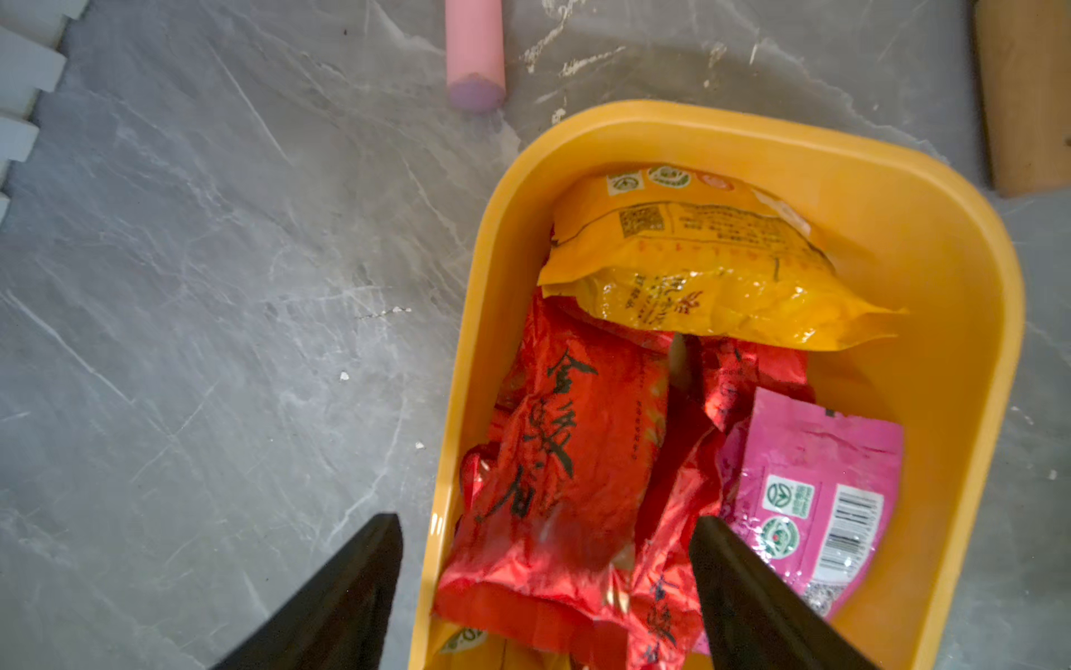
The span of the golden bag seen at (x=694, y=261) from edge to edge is 5.0 centimetres.
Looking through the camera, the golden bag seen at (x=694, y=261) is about 10.9 centimetres away.
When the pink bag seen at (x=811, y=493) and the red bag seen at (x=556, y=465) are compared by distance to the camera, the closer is the red bag.
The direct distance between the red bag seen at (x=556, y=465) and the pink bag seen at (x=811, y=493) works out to 9.7 centimetres.
